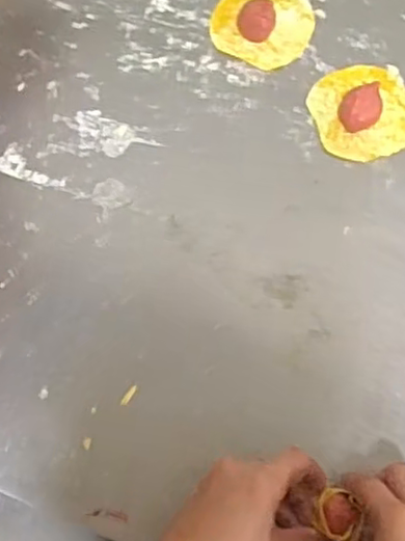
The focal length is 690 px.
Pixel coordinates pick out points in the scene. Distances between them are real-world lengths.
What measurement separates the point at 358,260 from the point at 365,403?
0.357ft

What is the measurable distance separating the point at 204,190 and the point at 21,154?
15.1cm

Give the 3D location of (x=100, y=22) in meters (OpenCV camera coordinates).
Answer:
(-0.088, -0.213, 0.595)

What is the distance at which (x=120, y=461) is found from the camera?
482mm

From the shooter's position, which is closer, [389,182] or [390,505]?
[390,505]

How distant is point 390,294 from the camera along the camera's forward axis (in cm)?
52.2

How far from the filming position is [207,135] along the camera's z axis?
56.1cm

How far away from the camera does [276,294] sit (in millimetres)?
521

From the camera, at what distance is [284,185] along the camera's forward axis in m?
0.55

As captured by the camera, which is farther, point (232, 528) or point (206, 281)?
point (206, 281)

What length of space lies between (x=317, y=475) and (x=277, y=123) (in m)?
0.28

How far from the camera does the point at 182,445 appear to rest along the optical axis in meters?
0.48

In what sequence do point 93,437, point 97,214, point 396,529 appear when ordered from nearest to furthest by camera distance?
point 396,529, point 93,437, point 97,214

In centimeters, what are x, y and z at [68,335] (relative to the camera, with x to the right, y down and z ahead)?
(-10.1, 4.9, 51.2)

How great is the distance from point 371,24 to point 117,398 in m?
0.38

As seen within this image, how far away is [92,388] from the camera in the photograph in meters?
0.50

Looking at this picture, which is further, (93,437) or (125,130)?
(125,130)

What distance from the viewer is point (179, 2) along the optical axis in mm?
600

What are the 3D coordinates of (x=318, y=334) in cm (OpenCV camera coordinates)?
(8.5, 4.8, 51.0)

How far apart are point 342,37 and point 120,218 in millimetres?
245

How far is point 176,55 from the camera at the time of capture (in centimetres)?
58.6

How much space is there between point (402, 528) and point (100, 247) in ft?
0.95

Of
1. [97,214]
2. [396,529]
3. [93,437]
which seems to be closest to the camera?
[396,529]
